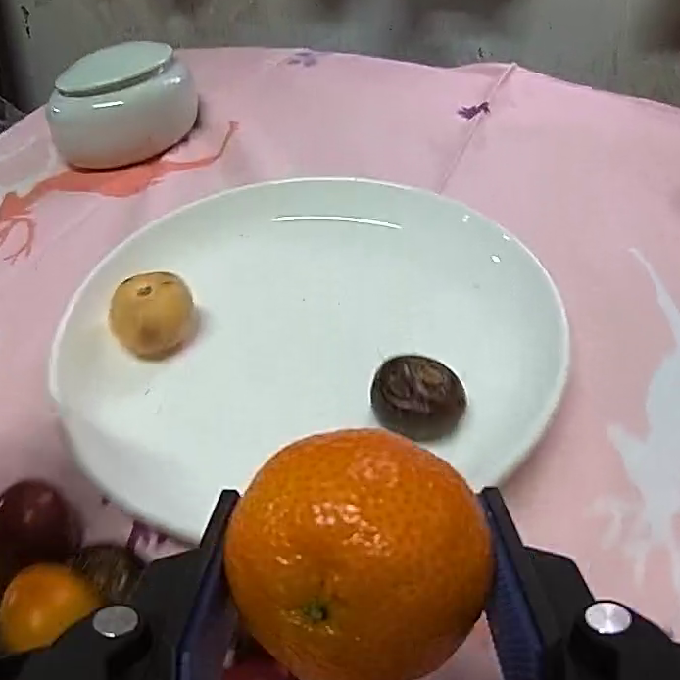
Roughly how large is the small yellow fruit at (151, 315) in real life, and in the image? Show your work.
True size ≈ 4.5 cm
Endpoints: (151, 272), (151, 358)
Apparent size = 358 - 272 = 86 px
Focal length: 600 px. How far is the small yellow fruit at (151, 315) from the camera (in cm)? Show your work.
Distance = focal length · true size / apparent size = 600 · 4.5 / 86 = 31.4 cm
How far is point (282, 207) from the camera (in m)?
0.38
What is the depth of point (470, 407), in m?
0.28
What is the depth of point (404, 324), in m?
0.32
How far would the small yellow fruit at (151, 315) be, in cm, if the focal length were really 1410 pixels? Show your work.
Distance = focal length · true size / apparent size = 1410 · 4.5 / 86 = 73.8 cm
